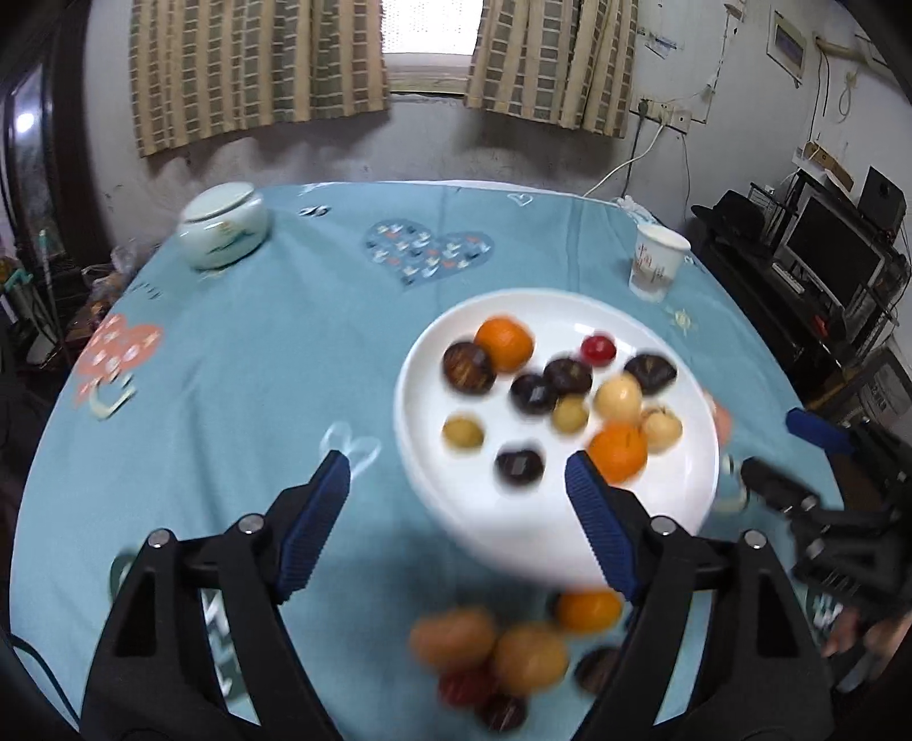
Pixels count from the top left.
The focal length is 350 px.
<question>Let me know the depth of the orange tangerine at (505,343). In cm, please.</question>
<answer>26.2cm.</answer>
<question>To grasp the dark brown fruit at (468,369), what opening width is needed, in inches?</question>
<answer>1.5in.</answer>
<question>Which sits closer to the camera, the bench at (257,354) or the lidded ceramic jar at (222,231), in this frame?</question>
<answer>The bench.</answer>
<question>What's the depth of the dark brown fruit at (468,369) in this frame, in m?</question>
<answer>0.250m.</answer>
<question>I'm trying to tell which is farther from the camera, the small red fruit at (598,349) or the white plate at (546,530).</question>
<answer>The small red fruit.</answer>
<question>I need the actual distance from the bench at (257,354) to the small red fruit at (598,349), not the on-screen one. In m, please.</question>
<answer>0.303m.</answer>
